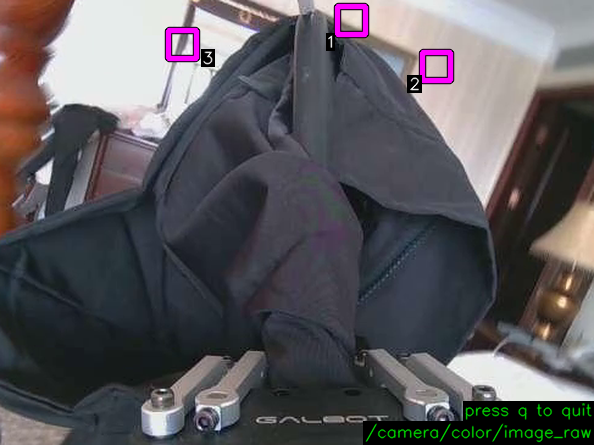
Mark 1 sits 3.34 m from the camera.
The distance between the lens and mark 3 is 3.12 m.
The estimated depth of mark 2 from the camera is 3.51 m.
